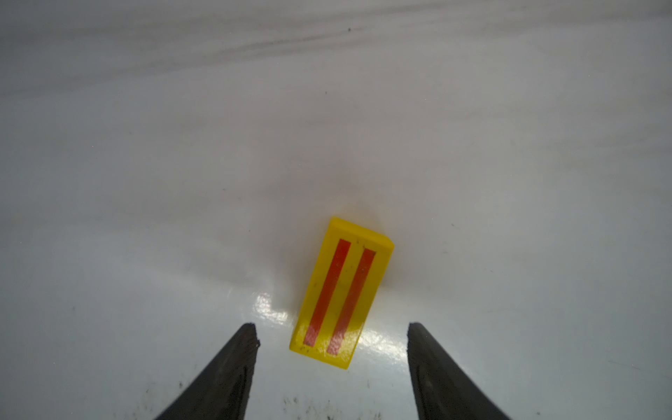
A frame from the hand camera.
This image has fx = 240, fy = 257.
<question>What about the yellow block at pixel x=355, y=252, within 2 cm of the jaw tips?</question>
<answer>No.</answer>
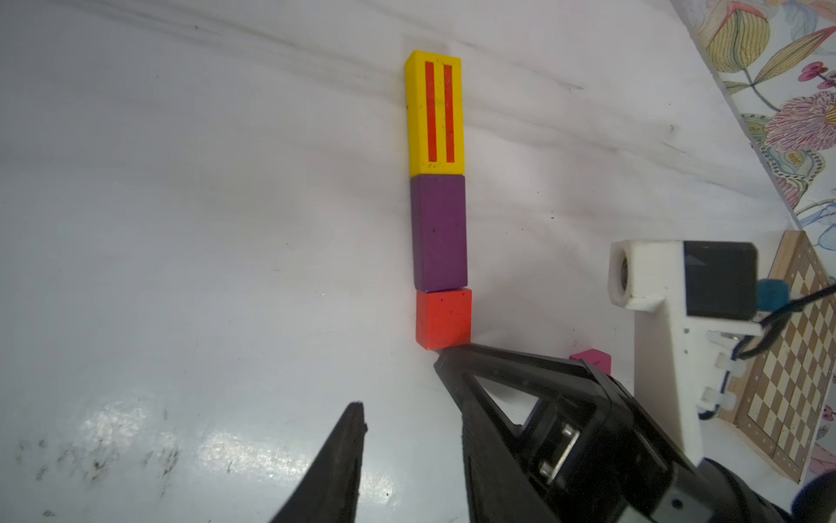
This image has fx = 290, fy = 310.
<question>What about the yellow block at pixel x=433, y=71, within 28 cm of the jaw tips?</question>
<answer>Yes.</answer>
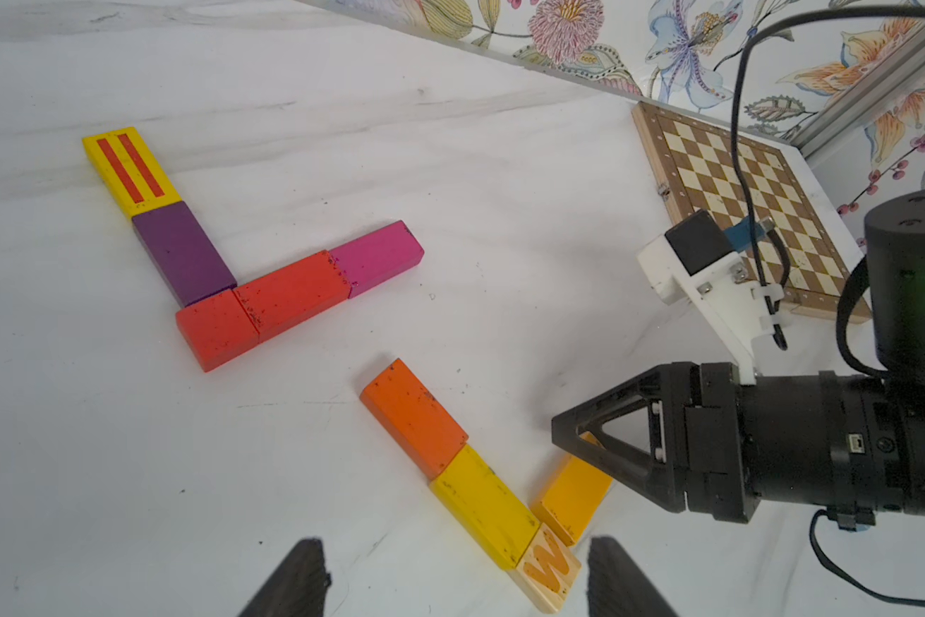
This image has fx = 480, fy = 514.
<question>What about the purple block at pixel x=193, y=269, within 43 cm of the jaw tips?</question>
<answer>Yes.</answer>
